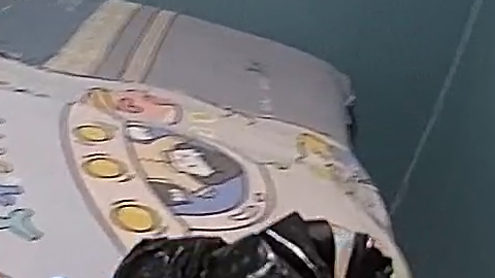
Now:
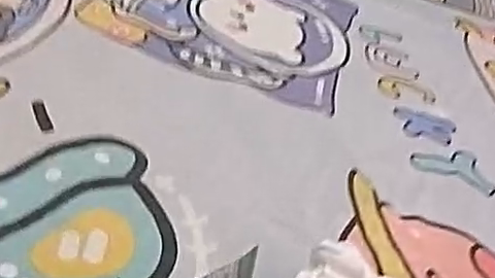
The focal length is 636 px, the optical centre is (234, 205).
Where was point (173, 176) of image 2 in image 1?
out of view
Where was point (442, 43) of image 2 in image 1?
[42, 119]
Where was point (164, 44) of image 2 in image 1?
out of view
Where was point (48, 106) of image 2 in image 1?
out of view
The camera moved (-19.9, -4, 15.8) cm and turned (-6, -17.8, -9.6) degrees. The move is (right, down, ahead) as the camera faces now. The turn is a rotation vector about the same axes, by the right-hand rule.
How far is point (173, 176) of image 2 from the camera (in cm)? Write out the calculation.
In image 1: out of view, so can't triangulate
Depth ≈ 39.5 cm
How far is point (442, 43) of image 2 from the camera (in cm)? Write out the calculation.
In image 1: (42, 119)
Lens distortion: too large to triangulate
Depth ≈ 65.3 cm
